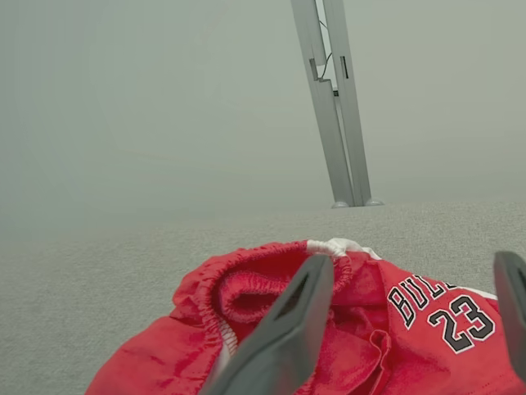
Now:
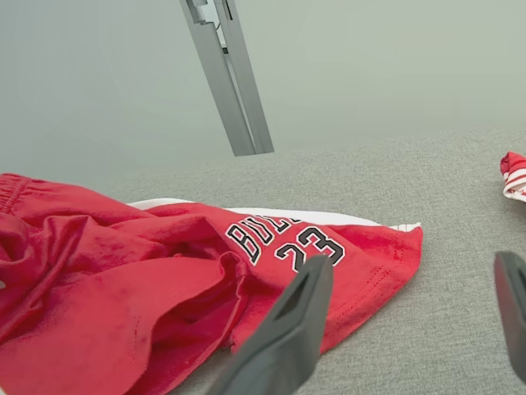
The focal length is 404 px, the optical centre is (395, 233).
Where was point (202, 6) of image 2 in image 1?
[322, 66]
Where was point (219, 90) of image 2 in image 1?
[327, 140]
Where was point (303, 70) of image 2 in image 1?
[406, 124]
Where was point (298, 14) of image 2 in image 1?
[408, 73]
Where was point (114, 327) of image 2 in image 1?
hidden
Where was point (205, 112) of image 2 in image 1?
[312, 159]
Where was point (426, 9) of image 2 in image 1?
out of view
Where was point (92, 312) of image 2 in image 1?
hidden
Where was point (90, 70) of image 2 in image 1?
[217, 118]
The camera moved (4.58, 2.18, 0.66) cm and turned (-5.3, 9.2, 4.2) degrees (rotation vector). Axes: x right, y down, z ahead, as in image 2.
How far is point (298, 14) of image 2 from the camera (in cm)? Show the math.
Match in image 1: (408, 73)
Lens distortion: small
Without the rotation = (408, 73) rotated by (5.3, -9.2, -4.2) degrees = (328, 28)
Parallax in x = 328 - 298 = 30 px
Pixels from centre = 328 - 395 = -67 px
Depth = (focal length * move right - pixels from centre * move ahead) / parallax = (404 * 4.58 - (-67) * 0.66) / 30 = (1850.32 - (-44.22)) / 30 = 1894.54 / 30 = 63.2 cm
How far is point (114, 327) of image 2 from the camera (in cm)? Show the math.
Match in image 1: hidden, so can't triangulate
Depth ≈ 20.3 cm
